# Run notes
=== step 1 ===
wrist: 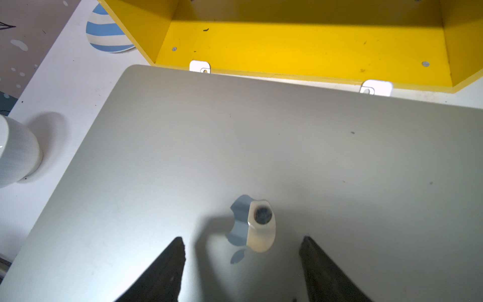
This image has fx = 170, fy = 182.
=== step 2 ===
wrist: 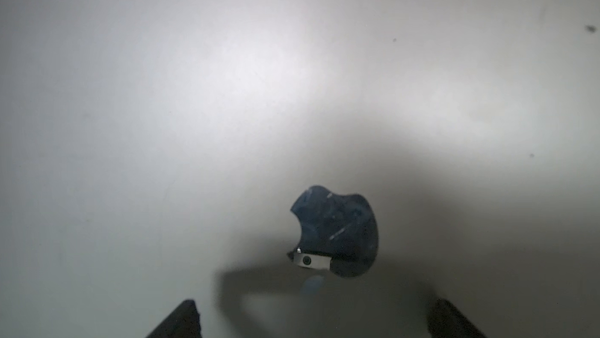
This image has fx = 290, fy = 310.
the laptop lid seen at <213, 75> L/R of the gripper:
left
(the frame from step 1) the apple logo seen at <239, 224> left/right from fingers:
left by 0.3 centimeters
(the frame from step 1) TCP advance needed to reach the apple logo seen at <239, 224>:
1.4 centimeters
